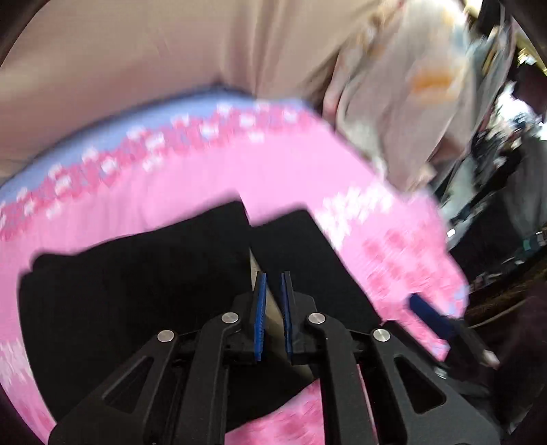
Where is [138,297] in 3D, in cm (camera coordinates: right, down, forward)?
(-13.8, 7.6, 17.2)

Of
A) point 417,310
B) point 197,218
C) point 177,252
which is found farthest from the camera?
point 197,218

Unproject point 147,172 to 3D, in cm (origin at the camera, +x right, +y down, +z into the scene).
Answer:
(-19.7, -7.8, 28.2)

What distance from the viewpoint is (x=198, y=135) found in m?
0.358

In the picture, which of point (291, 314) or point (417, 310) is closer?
point (291, 314)

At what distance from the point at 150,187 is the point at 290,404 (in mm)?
322

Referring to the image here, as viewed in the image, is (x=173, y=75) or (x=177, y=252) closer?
(x=177, y=252)

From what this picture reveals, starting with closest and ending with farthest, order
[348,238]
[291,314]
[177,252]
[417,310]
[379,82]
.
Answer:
[291,314], [417,310], [177,252], [348,238], [379,82]

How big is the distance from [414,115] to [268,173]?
13.37 inches

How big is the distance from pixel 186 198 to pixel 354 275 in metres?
0.246

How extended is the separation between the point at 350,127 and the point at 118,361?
1.904ft

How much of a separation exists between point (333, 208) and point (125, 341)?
32.7 cm

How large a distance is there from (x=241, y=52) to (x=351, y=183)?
0.353 m

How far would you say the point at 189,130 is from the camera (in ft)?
1.183

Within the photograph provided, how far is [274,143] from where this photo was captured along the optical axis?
392 millimetres

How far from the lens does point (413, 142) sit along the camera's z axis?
0.362 metres

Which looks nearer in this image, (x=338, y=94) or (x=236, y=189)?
(x=236, y=189)

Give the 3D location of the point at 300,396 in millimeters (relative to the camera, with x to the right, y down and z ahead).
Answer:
(27, 169, 152)

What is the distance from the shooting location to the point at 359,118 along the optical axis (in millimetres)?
427

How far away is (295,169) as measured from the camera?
35.5cm

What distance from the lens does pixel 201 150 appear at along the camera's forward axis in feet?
1.101

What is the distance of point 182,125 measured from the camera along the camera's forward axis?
14.35 inches

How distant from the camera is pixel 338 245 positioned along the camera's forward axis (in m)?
0.279
